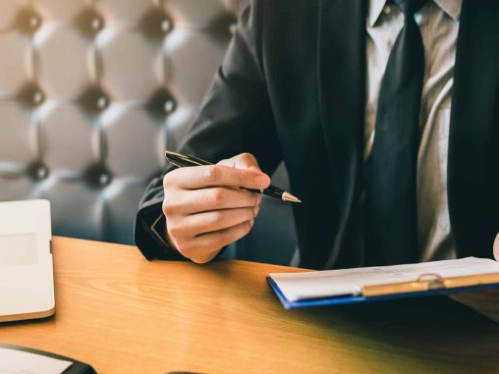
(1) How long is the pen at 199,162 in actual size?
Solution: 5.4 inches
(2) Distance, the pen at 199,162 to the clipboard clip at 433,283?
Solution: 11.5 inches
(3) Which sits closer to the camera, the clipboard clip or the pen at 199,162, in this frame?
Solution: the clipboard clip
